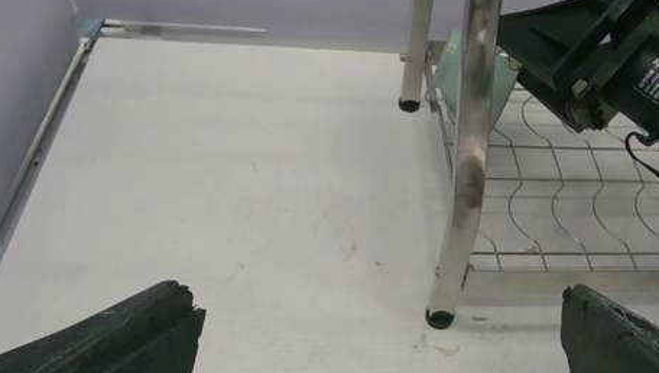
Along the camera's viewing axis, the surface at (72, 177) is 60.0 cm out.
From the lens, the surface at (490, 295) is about 51.4 cm away.
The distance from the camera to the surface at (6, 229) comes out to 58.0 cm.
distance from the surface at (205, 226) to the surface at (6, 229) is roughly 17.7 cm
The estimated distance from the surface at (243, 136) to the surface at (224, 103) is 5.4 cm.
